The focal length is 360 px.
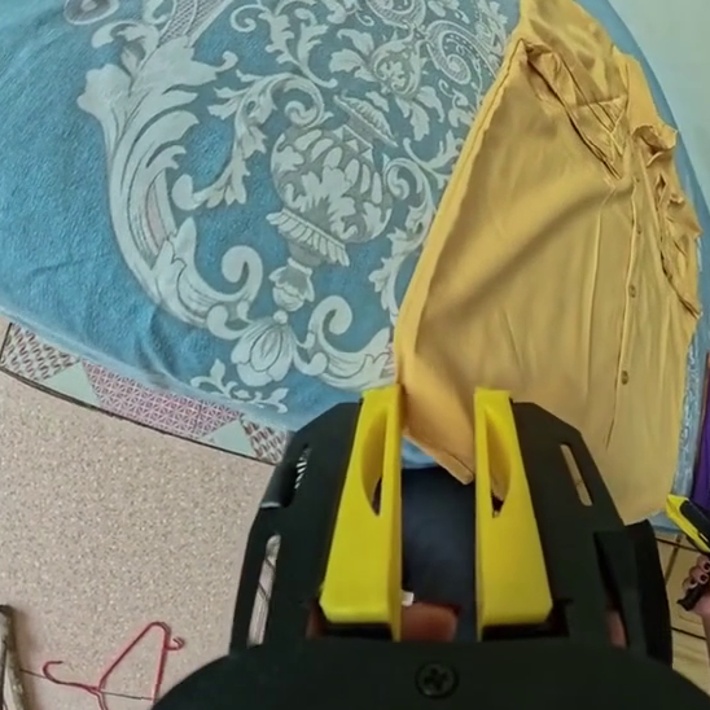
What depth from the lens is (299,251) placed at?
0.579ft

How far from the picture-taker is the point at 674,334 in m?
0.467

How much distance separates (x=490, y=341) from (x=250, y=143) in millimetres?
184

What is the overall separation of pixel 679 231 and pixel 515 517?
792mm

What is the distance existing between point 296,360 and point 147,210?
0.328 ft

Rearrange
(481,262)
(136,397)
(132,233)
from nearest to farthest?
(132,233) → (481,262) → (136,397)

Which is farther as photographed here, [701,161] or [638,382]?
[701,161]

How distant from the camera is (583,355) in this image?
0.295 m

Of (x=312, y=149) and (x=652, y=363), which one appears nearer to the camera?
(x=312, y=149)

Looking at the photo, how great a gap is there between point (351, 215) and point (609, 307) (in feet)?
1.029

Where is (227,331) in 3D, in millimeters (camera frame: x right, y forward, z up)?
(-60, 169, 12)

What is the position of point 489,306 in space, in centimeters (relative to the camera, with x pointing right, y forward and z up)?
(8.8, 23.2, 3.4)

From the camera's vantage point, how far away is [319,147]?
0.184 m

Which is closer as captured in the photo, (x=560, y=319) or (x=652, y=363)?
(x=560, y=319)

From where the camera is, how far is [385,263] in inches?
7.86

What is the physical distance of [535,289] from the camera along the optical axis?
265 mm

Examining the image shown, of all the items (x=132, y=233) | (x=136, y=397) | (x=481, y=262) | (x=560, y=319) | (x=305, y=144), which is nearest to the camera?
(x=132, y=233)

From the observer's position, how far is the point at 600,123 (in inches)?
13.78

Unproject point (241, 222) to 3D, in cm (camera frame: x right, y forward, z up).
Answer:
(-5.4, 16.4, 6.1)

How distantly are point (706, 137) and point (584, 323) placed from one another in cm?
101.5

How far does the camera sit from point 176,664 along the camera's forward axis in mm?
575

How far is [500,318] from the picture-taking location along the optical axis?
238mm

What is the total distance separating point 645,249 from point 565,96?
0.840 ft
